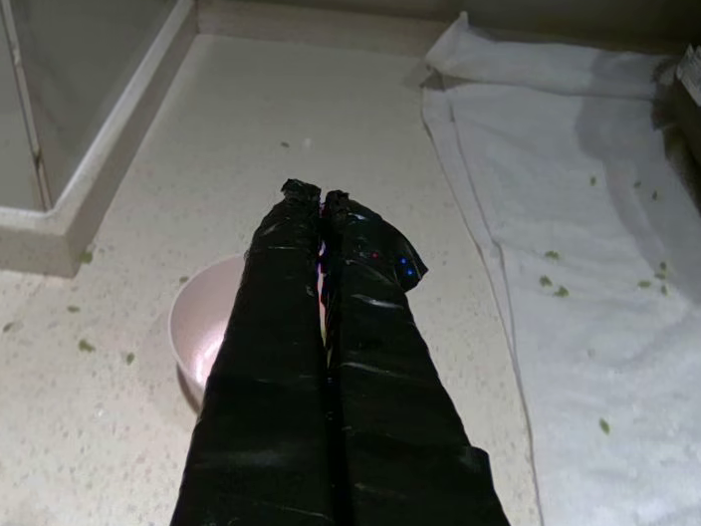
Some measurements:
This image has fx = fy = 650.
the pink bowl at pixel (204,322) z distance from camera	39.3 centimeters.
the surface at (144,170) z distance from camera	52.7 centimeters.
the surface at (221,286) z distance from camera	39.9 centimeters.
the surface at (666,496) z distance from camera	37.3 centimeters.
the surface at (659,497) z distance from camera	37.1 centimeters.
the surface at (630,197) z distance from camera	58.1 centimeters.
